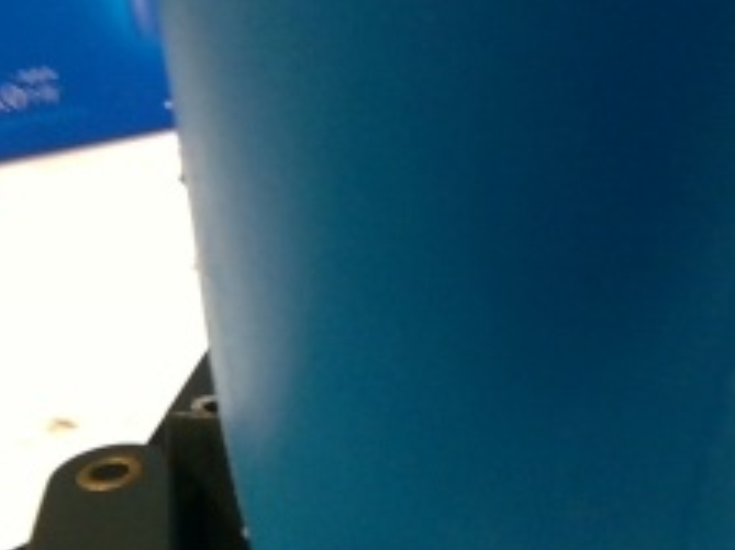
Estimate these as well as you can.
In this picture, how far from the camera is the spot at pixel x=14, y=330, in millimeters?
245 mm
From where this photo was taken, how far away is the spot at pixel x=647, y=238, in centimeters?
4.0 cm
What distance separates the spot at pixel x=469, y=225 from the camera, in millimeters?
42 mm
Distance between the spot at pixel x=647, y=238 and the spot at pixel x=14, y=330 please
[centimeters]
24.6 cm
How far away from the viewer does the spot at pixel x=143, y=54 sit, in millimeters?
354 mm
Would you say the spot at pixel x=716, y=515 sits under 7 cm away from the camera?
Yes
